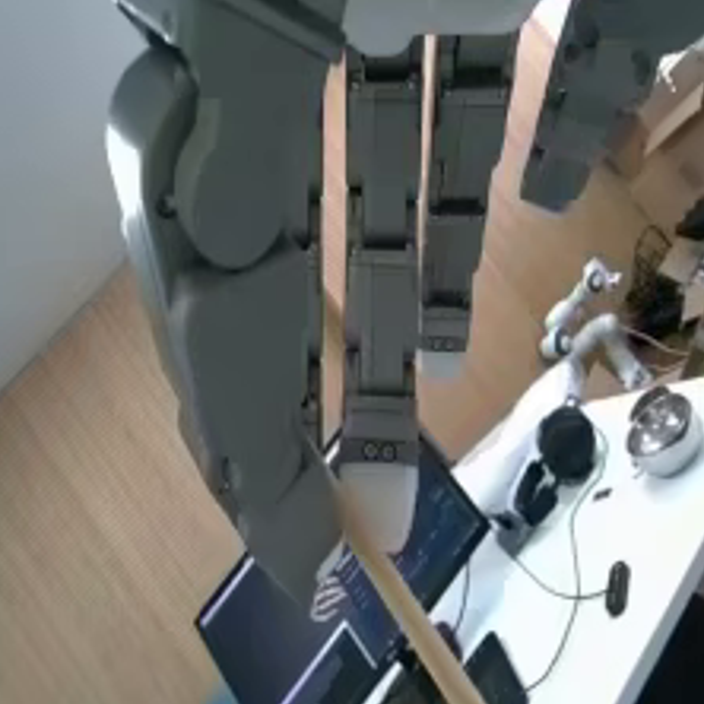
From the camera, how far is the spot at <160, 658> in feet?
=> 7.9 feet
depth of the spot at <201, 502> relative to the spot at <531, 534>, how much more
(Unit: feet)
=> 5.4 feet
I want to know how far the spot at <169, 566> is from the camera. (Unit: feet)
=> 8.2 feet
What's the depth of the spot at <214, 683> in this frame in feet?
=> 7.9 feet
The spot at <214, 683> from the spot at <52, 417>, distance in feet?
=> 4.9 feet
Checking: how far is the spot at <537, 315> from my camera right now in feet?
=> 9.3 feet
